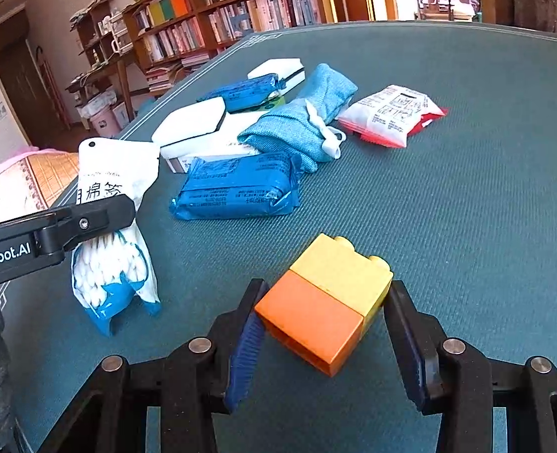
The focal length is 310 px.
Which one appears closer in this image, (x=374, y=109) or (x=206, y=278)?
(x=206, y=278)

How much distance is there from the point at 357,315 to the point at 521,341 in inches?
3.37

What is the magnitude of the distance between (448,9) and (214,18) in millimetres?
2336

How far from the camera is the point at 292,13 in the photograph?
126.5 centimetres

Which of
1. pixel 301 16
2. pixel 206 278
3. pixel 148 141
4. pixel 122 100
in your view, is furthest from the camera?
pixel 122 100

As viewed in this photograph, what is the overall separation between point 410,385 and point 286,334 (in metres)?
0.041

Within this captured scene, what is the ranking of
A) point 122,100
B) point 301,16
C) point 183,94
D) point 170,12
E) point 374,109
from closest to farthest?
point 374,109 < point 183,94 < point 301,16 < point 170,12 < point 122,100

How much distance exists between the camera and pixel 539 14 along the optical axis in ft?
1.648

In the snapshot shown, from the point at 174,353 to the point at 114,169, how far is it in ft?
0.500

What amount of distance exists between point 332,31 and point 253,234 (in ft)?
1.499

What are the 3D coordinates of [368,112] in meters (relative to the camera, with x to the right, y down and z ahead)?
(0.065, -0.084, 0.207)

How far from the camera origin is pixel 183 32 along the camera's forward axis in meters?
1.669

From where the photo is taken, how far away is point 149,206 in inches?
10.11

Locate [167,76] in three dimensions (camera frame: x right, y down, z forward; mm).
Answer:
(-841, -1052, 1928)

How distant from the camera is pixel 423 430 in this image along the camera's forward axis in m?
0.094

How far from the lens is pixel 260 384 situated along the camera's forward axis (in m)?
0.131

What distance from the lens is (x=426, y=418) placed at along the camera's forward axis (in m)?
0.097

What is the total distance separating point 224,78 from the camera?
43.0cm

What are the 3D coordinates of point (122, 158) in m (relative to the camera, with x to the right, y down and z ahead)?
(-0.110, -0.044, 0.191)

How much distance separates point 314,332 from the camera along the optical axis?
93 mm

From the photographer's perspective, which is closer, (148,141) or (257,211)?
(257,211)

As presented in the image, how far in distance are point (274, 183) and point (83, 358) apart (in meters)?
0.183

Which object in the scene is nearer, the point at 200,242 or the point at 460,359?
the point at 460,359
